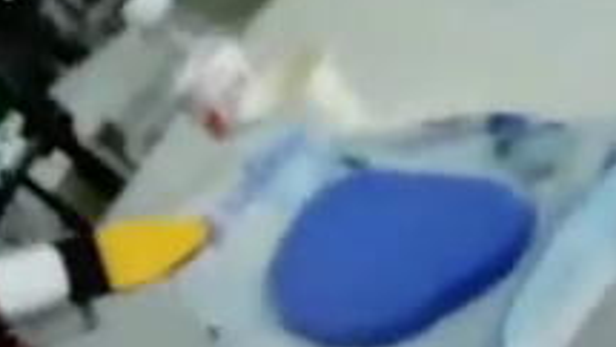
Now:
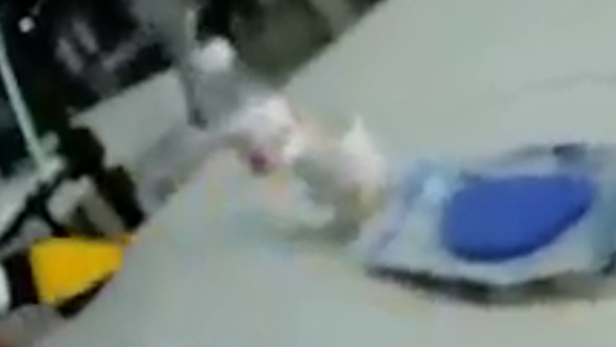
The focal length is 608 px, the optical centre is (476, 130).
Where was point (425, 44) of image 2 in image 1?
out of view
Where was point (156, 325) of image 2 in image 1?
[135, 323]
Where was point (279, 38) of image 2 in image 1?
out of view
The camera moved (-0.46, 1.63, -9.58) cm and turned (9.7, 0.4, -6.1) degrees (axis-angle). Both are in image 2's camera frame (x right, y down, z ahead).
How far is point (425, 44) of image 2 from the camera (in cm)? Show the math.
Match in image 1: out of view, so can't triangulate
Estimated depth ~ 79.3 cm
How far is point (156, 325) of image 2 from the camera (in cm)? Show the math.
Match in image 1: (135, 323)
Lens distortion: too large to triangulate
Estimated depth ~ 49.1 cm
